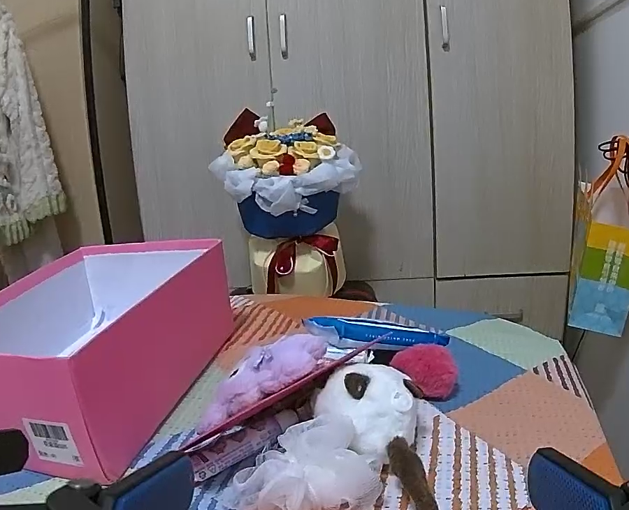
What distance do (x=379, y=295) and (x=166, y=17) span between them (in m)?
0.84

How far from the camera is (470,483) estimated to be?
1.047ft

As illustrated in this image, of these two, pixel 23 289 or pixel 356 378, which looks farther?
pixel 23 289

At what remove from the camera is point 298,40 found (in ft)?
3.62

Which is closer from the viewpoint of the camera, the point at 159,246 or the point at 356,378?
the point at 356,378

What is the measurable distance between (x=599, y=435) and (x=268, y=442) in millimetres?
266

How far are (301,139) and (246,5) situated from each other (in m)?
0.40

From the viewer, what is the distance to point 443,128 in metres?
1.13

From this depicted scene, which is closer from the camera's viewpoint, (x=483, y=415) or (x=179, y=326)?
(x=483, y=415)

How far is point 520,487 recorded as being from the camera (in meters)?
0.31

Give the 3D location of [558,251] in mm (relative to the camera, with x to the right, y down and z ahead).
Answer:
(588, -23, 1176)

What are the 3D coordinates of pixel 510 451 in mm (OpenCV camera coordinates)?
(146, 144, 349)

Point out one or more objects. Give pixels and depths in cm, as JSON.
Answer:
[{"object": "red pom-pom", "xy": [429, 369], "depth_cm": 42.2}, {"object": "blue packet", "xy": [379, 330], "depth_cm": 46.8}, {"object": "purple plush", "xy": [268, 372], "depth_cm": 39.0}, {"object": "open pink box", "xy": [93, 362], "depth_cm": 33.6}, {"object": "colourful bag", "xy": [611, 273], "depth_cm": 74.3}]

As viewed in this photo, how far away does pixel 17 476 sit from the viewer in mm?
350

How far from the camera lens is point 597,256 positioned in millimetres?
749

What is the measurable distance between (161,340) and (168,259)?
6.95 inches

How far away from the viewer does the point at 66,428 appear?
1.075ft

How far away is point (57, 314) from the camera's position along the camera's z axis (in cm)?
56.3
